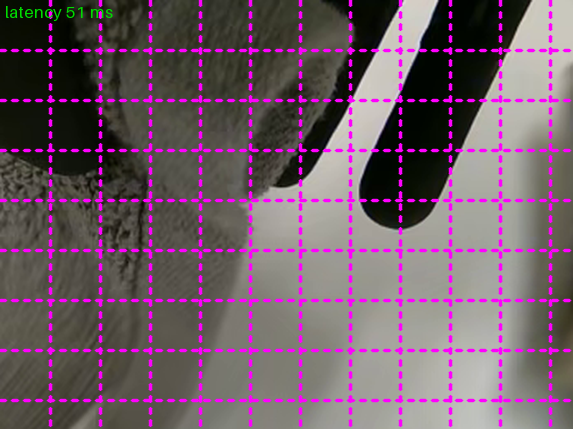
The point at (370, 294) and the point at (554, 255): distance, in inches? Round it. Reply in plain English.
Straight-line distance, the point at (370, 294) to the point at (554, 255): 4 inches.

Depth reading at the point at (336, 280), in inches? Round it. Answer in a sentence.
Relative to the camera, the point at (336, 280) sits at a depth of 11 inches.

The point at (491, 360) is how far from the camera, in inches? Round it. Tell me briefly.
The point at (491, 360) sits 11 inches from the camera.

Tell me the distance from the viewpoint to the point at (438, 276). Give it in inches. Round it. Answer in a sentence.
The estimated depth of the point at (438, 276) from the camera is 12 inches.

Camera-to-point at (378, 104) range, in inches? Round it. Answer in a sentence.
From the look of it, the point at (378, 104) is 14 inches from the camera.

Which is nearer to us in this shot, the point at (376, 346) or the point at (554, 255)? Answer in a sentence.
Comparing the point at (376, 346) and the point at (554, 255), the smaller distance from the camera belongs to the point at (376, 346).

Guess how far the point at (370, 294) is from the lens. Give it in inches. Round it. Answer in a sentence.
The range from the camera to the point at (370, 294) is 11 inches.

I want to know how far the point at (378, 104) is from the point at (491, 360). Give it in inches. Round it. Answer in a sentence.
The distance from the point at (378, 104) to the point at (491, 360) is 6 inches.

